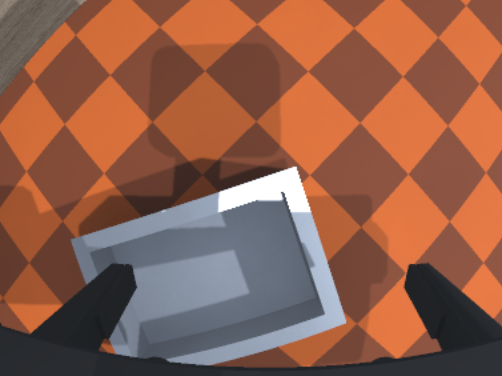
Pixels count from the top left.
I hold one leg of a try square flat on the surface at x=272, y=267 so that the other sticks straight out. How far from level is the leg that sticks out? 90 degrees
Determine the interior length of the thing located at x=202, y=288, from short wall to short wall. 81 mm
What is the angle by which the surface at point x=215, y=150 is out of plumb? 90 degrees
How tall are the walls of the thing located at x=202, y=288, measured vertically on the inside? 21 mm
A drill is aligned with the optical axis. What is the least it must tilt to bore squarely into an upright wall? 89 degrees
